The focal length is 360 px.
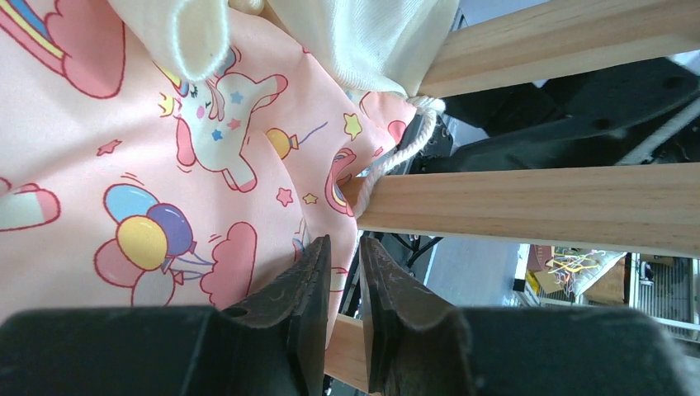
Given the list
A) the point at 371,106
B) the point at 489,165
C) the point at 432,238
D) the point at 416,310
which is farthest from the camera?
the point at 432,238

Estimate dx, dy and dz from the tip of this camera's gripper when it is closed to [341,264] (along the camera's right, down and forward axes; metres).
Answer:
(-0.002, 0.008, 0.003)

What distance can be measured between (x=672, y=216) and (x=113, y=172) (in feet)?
0.500

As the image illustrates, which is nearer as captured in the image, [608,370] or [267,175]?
[608,370]

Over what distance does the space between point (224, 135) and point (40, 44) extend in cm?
5.8

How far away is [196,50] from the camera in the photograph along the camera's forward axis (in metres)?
0.075

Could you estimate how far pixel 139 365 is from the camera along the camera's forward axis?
30 millimetres

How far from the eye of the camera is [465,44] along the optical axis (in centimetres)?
15.8

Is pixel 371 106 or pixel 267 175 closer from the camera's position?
pixel 267 175

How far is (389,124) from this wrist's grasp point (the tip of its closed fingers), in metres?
0.066

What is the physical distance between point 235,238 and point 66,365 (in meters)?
0.090

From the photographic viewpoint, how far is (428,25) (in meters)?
0.158

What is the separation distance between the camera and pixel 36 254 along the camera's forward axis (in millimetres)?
77

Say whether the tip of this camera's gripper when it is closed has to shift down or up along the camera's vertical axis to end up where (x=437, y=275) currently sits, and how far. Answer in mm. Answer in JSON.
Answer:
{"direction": "down", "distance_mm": 95}

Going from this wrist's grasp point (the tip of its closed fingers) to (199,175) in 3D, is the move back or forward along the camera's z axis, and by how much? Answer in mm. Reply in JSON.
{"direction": "back", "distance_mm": 34}

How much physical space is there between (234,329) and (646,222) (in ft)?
0.383

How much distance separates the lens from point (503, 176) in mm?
131

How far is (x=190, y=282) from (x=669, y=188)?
143 millimetres

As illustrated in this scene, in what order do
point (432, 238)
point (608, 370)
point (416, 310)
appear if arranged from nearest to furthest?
point (608, 370) → point (416, 310) → point (432, 238)

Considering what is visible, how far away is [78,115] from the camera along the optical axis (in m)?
0.078

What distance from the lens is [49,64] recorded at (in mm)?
72

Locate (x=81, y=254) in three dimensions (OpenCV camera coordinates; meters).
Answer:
(-0.063, 0.012, 0.082)

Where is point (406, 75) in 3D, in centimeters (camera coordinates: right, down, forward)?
(2.6, -5.9, 16.6)

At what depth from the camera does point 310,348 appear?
8.6 cm

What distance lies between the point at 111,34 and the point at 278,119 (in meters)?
0.059

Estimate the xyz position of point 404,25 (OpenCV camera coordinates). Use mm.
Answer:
(21, -73, 145)

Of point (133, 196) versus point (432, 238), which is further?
point (432, 238)
